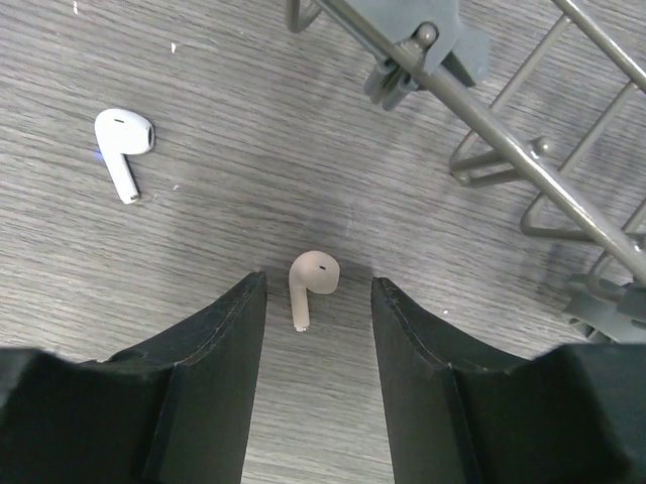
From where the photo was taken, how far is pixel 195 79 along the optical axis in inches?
5.59

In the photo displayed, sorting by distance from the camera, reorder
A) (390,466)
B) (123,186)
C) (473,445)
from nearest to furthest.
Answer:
(473,445)
(123,186)
(390,466)

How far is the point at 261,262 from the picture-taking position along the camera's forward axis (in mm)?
151

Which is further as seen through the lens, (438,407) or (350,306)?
(350,306)

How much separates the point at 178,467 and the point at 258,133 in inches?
4.37

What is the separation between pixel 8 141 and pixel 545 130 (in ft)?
0.658

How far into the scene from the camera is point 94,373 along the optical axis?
0.043 m

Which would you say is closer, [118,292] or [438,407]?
[438,407]

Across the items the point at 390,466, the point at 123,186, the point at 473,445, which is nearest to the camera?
the point at 473,445

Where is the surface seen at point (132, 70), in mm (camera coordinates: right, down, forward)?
(-68, -61, 139)

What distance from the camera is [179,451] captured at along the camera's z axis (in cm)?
6.7

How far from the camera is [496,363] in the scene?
70 millimetres

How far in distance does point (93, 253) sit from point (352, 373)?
0.109 metres

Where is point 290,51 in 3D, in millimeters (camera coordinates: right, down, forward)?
(-13, -70, 144)

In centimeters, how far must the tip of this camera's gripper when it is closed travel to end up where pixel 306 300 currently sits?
0.7

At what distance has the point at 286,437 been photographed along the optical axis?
159 millimetres

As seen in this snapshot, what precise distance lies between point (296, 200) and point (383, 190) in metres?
0.034

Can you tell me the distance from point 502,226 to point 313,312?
3.28 inches

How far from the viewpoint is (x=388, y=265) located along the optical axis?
15.6cm

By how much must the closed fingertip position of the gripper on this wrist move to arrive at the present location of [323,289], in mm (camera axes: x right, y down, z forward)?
(2, 1, 3)

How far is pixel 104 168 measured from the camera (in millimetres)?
142

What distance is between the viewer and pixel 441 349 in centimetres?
8.1

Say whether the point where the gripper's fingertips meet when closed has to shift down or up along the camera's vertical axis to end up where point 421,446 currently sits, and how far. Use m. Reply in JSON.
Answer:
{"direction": "down", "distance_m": 0.022}

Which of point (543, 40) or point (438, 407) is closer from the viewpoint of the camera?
point (438, 407)

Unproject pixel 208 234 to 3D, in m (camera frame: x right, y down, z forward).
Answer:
(-0.043, -0.003, 0.148)

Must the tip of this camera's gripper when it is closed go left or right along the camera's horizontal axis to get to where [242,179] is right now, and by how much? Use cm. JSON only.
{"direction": "left", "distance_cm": 2.8}

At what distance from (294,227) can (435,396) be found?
0.314 feet
